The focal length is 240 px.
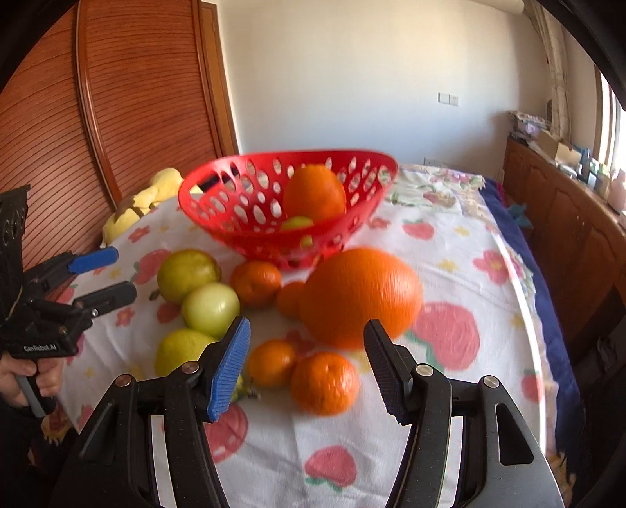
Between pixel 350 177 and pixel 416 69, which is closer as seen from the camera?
pixel 350 177

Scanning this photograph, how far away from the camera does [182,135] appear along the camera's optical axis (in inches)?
36.94

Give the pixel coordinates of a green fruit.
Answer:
(297, 224)

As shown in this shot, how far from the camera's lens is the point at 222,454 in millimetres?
122

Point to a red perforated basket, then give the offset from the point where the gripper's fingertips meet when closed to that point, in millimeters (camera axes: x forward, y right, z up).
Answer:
(250,219), offset (206, -81, 93)

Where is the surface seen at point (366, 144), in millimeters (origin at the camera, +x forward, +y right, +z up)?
(1864, 515, 986)

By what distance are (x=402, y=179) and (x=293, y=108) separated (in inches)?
52.47

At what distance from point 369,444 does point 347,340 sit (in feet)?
0.261

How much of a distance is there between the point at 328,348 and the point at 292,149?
2220mm

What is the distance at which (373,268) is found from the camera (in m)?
0.153

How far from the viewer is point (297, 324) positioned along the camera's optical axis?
0.696 ft

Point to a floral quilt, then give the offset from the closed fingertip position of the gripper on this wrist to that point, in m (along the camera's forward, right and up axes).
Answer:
(438, 184), offset (0.894, 0.651, 0.406)

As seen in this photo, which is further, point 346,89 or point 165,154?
point 346,89

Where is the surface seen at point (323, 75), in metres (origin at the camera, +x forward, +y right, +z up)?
(1.549, 0.138, 1.506)

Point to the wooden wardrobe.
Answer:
(117, 98)

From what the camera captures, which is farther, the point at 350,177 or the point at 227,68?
the point at 227,68

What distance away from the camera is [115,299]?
0.432ft

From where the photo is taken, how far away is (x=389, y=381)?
0.076 metres

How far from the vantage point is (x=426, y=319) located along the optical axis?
20.0 centimetres

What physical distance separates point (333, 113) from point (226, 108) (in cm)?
102.7

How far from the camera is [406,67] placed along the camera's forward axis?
1294 mm
